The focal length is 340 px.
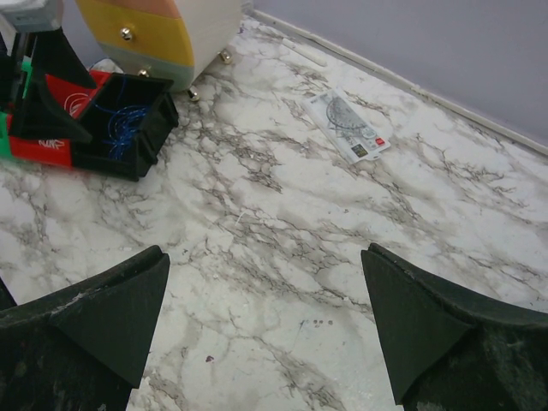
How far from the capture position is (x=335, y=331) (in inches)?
16.37

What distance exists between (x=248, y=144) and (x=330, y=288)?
28.7 cm

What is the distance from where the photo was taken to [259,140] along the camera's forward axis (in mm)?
590

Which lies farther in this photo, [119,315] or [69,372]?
[119,315]

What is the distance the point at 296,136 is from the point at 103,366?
532 mm

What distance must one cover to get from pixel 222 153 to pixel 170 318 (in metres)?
0.282

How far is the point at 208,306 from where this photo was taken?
441 mm

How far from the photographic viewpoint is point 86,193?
55.1cm

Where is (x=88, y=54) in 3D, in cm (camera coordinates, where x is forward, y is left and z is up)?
(76.0, 43.1, 35.2)

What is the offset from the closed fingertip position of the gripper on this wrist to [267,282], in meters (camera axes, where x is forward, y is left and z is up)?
(0.305, 0.006, -0.081)

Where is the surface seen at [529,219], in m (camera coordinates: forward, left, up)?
(0.481, -0.367, -0.017)

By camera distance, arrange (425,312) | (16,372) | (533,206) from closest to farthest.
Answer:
(16,372), (425,312), (533,206)

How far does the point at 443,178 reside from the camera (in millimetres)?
527

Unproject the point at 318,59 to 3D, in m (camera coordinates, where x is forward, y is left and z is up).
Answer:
(0.703, -0.087, 0.312)

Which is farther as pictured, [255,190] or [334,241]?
[255,190]

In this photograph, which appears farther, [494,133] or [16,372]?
[494,133]

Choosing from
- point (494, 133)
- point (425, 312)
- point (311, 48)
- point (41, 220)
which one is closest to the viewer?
point (425, 312)

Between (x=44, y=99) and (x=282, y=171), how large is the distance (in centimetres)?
33.1

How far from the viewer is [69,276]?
1.557 ft

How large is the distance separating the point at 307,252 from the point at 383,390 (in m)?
0.190

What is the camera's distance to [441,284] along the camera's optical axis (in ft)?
0.306

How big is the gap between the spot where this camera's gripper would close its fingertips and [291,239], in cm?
33.9

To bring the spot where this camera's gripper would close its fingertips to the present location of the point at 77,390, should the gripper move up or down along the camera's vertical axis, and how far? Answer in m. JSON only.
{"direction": "down", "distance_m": 0.026}

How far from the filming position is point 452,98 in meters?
0.621

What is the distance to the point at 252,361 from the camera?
0.403 metres

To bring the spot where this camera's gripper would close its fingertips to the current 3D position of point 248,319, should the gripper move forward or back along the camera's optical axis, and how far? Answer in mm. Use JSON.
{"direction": "forward", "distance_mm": 281}

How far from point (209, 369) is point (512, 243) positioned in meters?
0.439
